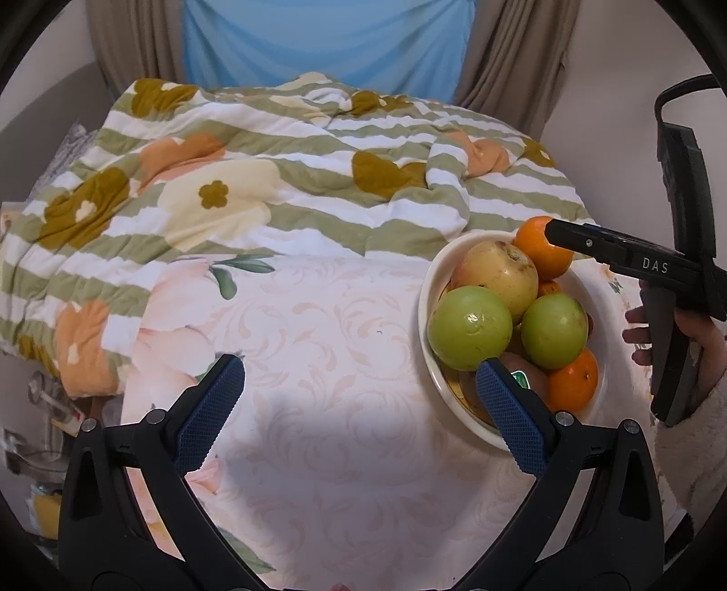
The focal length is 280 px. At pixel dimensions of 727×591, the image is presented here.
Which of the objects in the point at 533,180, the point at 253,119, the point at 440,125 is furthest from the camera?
the point at 440,125

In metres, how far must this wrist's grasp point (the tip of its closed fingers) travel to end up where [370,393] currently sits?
0.075

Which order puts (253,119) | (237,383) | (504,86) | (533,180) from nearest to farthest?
(237,383), (253,119), (533,180), (504,86)

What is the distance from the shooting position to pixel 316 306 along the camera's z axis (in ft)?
0.733

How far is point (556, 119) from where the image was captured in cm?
90.1

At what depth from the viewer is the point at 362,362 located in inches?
7.94

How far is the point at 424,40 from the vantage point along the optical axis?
0.925m

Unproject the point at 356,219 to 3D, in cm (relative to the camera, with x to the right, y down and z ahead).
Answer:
(-1.2, -11.4, 54.3)

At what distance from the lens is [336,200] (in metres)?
0.570

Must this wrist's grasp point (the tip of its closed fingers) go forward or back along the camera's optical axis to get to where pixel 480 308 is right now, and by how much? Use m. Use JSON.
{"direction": "forward", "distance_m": 0.020}

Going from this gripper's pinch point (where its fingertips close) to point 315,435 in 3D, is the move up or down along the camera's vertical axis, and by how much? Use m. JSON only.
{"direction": "down", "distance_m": 0.073}

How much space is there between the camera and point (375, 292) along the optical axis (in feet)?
0.777

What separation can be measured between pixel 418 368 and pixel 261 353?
0.119m

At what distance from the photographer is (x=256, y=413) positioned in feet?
0.558

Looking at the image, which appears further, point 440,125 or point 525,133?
point 525,133

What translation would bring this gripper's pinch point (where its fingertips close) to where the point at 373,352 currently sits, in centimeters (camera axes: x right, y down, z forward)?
(0.9, 2.2, 7.6)

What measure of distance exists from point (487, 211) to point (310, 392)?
1.992 ft

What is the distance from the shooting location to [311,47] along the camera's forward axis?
937 millimetres

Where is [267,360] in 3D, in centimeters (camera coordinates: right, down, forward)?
(-7.0, 6.2, 19.3)

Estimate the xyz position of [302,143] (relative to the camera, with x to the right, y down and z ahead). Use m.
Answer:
(-0.148, -0.334, 0.630)

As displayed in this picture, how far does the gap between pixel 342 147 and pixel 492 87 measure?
3.068ft

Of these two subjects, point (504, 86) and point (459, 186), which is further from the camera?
point (504, 86)

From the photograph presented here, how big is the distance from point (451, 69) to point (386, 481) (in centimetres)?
153.0

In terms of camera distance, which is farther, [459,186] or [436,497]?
[459,186]

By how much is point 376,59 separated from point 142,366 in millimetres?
1397

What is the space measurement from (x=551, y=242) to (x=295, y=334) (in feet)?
0.669

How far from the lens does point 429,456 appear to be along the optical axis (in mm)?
164
